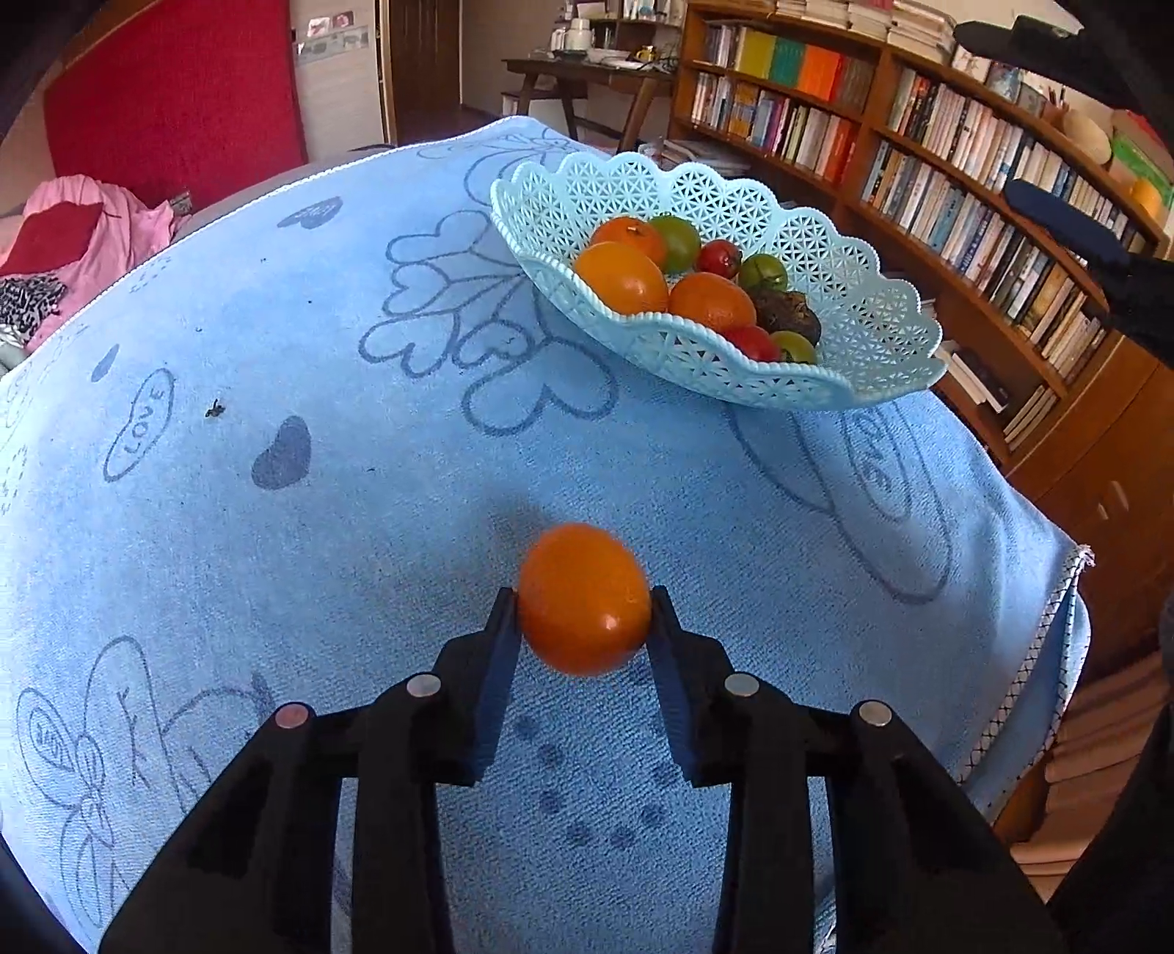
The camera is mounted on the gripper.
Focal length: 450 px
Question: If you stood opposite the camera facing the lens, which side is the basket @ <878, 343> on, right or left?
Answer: left

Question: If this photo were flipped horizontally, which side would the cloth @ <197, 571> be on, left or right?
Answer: right

